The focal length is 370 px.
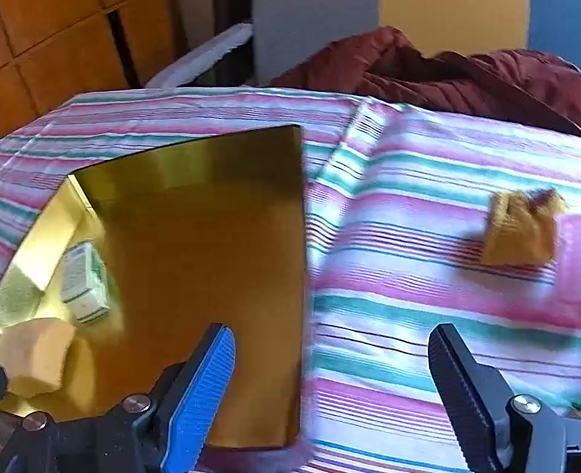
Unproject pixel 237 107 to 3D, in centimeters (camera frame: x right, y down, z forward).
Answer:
(-7.8, -18.0, 50.1)

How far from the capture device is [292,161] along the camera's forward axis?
13.78 inches

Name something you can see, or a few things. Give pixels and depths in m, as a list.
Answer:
- pink roll [578, 258]: 0.191 m
- cloth [34, 354]: 0.214 m
- dark red garment [460, 78]: 0.485 m

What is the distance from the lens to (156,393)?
0.274 feet

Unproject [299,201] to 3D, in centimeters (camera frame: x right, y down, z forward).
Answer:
(0.8, -3.1, 33.3)

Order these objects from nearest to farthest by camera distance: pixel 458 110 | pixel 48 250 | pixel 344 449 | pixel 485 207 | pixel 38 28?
pixel 344 449
pixel 485 207
pixel 48 250
pixel 458 110
pixel 38 28

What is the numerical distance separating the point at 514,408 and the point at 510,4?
93.6 cm

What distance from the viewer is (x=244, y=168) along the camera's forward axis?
0.361m

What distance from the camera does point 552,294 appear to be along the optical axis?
0.735ft

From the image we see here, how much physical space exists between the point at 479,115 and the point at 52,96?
1.107 metres

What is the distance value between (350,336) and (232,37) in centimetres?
92.6

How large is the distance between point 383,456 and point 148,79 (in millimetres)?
1380

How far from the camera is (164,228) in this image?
34.2 cm

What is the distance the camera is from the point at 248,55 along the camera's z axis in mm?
1021

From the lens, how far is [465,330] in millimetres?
220

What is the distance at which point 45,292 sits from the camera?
312 mm

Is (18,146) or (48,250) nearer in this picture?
(48,250)

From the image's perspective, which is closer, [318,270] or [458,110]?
[318,270]
